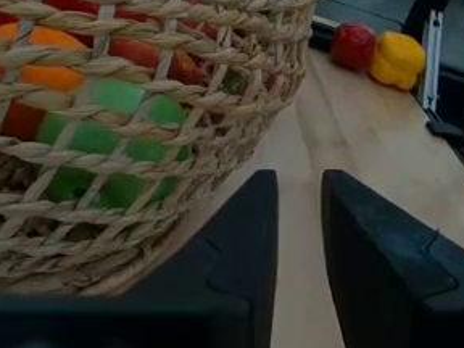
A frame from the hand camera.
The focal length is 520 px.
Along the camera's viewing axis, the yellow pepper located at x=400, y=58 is 69.3 centimetres out.
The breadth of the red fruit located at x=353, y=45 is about 5.6 centimetres.
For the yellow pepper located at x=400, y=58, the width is 6.5 centimetres.
